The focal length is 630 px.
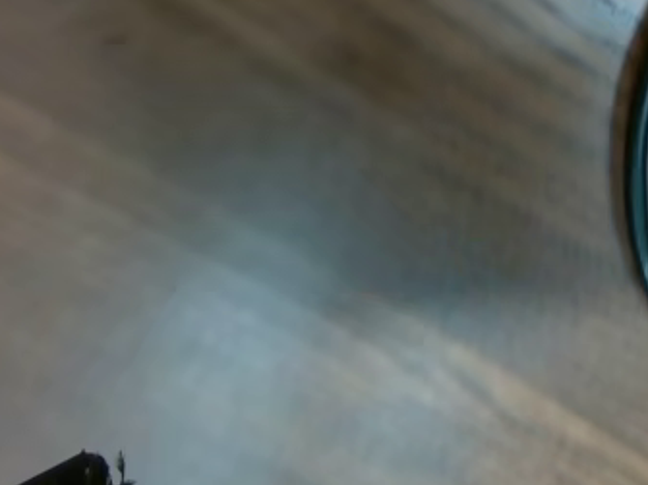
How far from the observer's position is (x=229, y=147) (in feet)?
0.51

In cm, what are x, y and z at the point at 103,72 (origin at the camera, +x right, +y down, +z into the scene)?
(-4.9, -3.8, 15.4)

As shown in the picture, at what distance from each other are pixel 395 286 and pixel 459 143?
1.64 inches

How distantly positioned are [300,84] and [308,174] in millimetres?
21

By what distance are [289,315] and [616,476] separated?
0.11 metres

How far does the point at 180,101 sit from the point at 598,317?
11.5 centimetres

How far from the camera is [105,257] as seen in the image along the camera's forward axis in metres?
0.18

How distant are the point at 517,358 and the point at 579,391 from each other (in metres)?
0.02

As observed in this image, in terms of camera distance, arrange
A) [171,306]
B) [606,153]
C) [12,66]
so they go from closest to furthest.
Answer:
[606,153], [12,66], [171,306]

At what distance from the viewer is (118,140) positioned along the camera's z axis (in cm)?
16.0

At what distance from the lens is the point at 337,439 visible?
19.0cm

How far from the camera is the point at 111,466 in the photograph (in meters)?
0.21

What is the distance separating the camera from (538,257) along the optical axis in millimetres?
150

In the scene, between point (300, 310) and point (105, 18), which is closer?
point (105, 18)

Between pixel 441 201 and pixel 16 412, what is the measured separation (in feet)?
0.50

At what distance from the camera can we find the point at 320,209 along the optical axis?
157 millimetres

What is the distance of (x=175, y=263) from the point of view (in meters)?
0.17

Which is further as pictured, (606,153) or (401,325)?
(401,325)

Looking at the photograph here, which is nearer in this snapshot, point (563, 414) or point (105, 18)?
point (105, 18)

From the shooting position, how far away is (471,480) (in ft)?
0.61

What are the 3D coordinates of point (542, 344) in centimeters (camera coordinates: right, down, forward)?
(5.8, 2.7, 16.1)

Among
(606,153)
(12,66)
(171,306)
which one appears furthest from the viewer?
(171,306)

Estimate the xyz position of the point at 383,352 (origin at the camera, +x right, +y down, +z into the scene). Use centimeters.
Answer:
(1.7, 3.0, 17.2)
